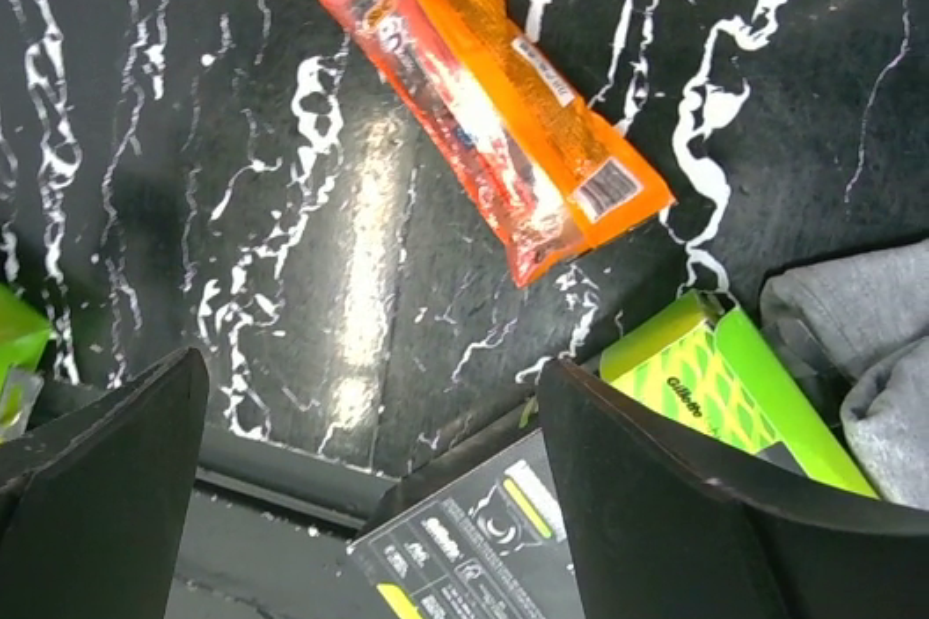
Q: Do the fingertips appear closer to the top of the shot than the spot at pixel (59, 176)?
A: No.
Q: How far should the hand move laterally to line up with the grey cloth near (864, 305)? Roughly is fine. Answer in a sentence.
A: The lateral move that lines the hand up with the grey cloth near (864, 305) is 18cm right.
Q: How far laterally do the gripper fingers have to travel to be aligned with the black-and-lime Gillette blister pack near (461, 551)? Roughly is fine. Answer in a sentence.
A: Measured sideways from the fingers, the position of the black-and-lime Gillette blister pack near (461, 551) is 4cm right.
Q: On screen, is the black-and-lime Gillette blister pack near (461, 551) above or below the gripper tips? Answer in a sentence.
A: The black-and-lime Gillette blister pack near (461, 551) appears below the gripper tips in the photo.
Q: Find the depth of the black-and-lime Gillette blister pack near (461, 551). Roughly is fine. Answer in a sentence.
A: The z-distance from the camera to the black-and-lime Gillette blister pack near (461, 551) is 29cm.
